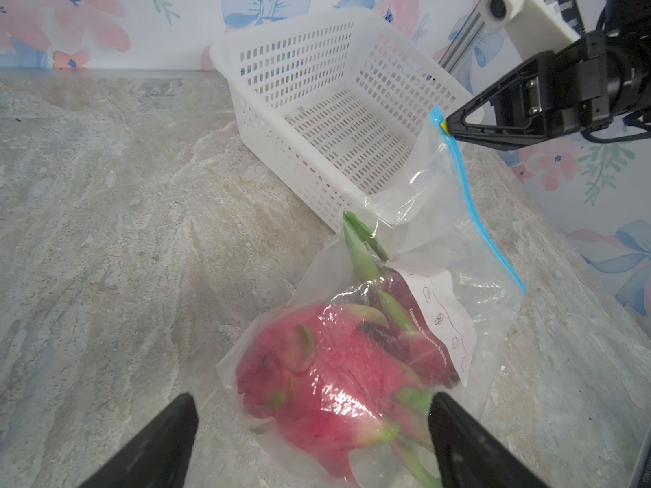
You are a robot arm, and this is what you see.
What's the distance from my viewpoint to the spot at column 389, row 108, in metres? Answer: 0.500 metres, roughly.
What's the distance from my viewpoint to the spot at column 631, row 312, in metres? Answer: 0.570 metres, roughly.
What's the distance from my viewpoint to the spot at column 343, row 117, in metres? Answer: 0.464 metres, roughly.
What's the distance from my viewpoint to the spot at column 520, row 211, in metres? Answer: 0.549 metres, roughly.
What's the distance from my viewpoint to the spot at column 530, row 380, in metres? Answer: 0.366 metres, roughly.
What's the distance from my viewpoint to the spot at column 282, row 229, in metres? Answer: 0.327 metres, roughly.
